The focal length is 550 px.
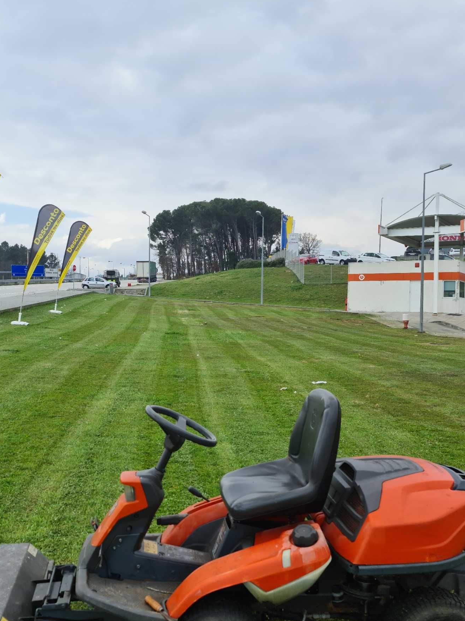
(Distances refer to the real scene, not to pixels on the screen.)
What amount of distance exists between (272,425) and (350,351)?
27.9ft

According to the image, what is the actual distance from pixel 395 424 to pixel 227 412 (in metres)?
2.15

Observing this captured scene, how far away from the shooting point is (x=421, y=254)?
23.9 m

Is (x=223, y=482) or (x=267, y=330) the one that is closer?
(x=223, y=482)

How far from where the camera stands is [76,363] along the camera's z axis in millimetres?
10363

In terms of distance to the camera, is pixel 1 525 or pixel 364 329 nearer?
pixel 1 525

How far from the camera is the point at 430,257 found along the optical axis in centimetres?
3988

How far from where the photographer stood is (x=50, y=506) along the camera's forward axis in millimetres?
4100

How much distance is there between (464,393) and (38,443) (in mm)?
6968

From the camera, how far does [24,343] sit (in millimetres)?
12143

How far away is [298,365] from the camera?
38.7 feet

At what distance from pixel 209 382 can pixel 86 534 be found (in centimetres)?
565

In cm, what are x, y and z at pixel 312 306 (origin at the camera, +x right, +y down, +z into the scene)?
(593, -26, 4175)

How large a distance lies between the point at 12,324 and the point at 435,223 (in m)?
30.2

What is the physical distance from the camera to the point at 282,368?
1126 cm

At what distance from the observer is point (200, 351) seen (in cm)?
1313

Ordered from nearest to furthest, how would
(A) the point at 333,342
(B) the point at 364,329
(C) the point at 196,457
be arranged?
(C) the point at 196,457, (A) the point at 333,342, (B) the point at 364,329

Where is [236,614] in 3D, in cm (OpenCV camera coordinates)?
(2, 134, 240)

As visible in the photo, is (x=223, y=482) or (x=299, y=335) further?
(x=299, y=335)

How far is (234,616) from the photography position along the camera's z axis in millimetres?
2387

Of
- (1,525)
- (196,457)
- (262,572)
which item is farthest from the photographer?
(196,457)

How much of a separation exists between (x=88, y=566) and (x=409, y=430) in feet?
16.8

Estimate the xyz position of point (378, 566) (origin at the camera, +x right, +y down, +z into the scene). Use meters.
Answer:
(0.65, 1.15, 2.49)
